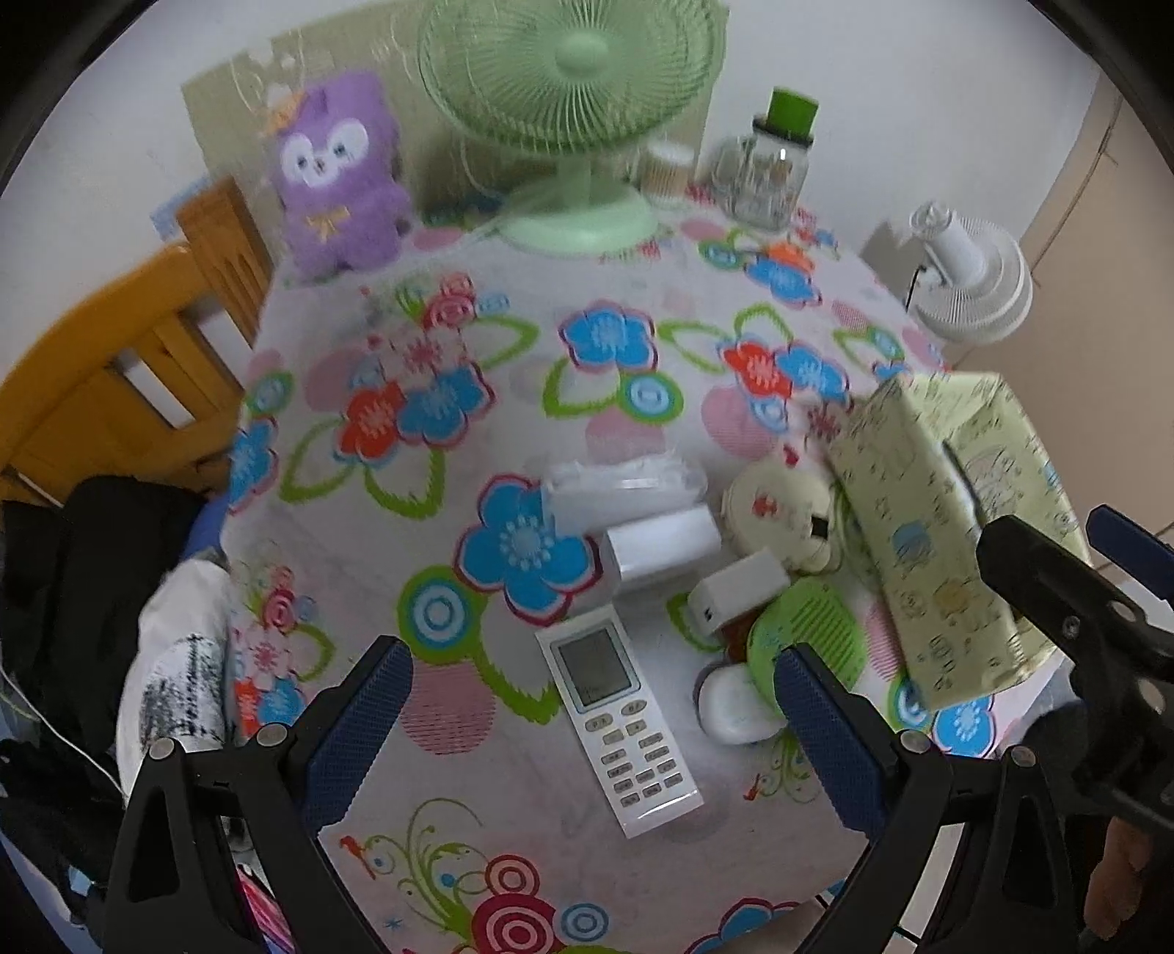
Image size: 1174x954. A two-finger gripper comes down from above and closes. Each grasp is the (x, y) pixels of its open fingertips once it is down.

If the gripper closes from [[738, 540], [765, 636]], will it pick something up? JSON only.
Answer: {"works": true}

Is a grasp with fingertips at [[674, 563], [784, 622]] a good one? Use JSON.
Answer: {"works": false, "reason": "blocked"}

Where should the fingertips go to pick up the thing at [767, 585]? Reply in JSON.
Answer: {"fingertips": [[734, 531], [748, 657]]}

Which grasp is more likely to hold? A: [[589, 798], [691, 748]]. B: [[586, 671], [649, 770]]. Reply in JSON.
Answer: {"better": "A", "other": "too_narrow"}

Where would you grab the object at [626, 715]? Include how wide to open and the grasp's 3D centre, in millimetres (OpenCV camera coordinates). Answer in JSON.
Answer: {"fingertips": [[561, 746], [672, 697]], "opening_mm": 66, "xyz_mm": [14, 112, 223]}

